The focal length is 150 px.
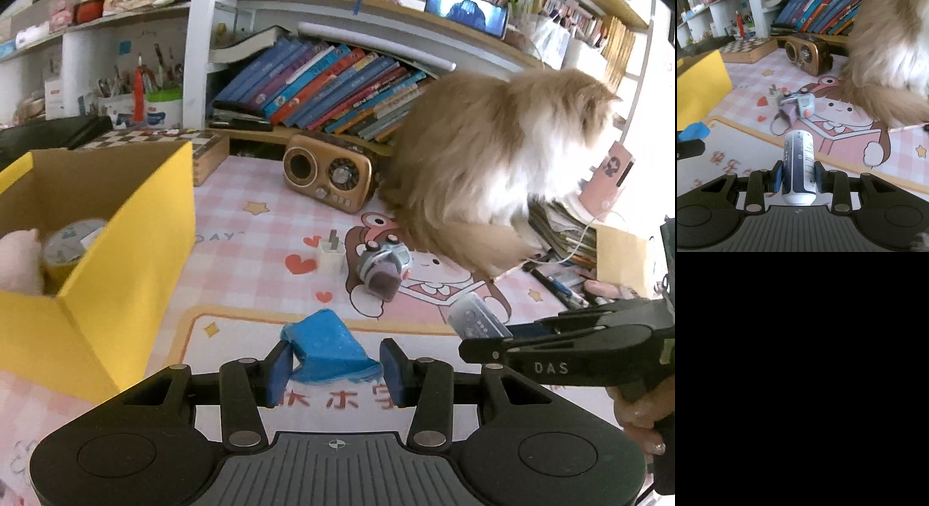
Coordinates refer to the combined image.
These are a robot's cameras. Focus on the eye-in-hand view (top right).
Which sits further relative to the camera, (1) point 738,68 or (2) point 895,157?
(1) point 738,68

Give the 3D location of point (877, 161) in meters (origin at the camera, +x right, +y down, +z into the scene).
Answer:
(0.110, 0.051, 0.197)

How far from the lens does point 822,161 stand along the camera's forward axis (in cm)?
20.7

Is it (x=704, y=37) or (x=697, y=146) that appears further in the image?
(x=704, y=37)

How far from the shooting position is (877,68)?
0.234 m

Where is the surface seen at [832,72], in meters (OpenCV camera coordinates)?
(0.076, -0.136, 0.360)

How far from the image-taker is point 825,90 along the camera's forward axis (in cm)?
31.3

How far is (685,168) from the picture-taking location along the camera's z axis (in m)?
0.209

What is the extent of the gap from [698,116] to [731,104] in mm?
84

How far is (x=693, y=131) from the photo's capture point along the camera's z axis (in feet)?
0.499

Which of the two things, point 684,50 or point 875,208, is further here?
point 684,50

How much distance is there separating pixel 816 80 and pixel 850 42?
4.75 inches

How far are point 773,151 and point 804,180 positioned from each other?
12.4cm

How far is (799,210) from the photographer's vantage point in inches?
2.18

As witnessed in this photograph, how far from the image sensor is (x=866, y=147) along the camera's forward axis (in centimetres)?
21.4

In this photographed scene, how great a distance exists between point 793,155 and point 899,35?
0.256 metres

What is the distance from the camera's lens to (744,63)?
45.9 cm
